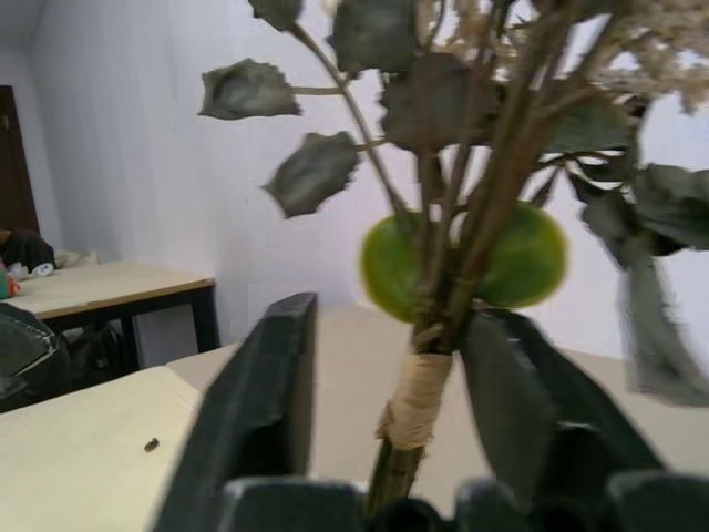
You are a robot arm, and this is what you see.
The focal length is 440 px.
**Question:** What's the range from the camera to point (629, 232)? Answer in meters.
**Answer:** 0.095m

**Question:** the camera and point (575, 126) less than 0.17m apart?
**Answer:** yes

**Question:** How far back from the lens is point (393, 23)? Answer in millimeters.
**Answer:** 86mm

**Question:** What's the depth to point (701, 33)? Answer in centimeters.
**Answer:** 8.9cm

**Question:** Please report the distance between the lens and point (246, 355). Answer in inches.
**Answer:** 2.7in

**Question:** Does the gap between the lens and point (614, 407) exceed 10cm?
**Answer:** no

